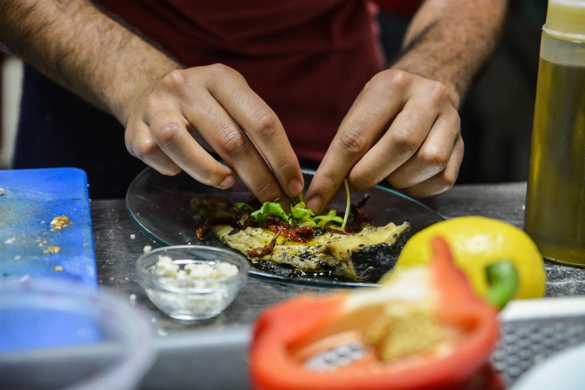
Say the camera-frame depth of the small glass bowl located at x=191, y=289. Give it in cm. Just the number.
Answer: 63.0
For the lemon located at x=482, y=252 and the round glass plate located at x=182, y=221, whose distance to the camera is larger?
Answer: round glass plate
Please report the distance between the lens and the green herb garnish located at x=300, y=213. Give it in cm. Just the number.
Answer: 79.6
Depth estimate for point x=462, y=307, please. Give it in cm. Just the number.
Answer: 48.4
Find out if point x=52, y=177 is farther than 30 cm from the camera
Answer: Yes.
